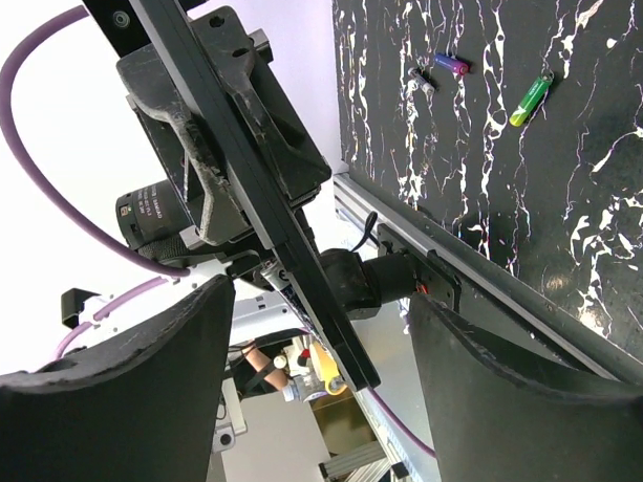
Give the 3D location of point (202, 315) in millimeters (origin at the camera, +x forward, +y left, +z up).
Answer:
(114, 33, -21)

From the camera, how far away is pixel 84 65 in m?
0.596

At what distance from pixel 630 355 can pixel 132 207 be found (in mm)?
356

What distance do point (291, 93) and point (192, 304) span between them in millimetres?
638

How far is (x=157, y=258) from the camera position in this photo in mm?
273

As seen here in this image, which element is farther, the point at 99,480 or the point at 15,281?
the point at 15,281

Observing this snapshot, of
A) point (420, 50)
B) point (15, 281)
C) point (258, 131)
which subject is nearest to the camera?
point (258, 131)

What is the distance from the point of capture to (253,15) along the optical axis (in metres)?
0.629

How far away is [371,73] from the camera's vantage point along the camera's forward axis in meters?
0.555

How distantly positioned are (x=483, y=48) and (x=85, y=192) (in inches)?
24.43

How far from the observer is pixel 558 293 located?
331mm

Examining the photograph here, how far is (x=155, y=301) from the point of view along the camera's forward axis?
36.5 cm

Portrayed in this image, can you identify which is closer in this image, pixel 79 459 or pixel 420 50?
pixel 79 459

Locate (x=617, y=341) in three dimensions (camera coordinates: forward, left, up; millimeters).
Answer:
(288, -212, -72)

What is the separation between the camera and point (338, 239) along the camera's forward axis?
34.46 inches

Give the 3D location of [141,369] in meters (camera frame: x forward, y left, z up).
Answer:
(0.077, 0.034, -0.024)

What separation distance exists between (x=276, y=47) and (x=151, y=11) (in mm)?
597

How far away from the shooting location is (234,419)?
0.891m

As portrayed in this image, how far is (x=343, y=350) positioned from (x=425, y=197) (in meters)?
0.397

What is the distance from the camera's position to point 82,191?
66.9 centimetres

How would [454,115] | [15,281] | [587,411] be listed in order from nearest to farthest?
[587,411] < [454,115] < [15,281]

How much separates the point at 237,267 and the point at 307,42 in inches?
19.02

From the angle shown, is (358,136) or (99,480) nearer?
(99,480)
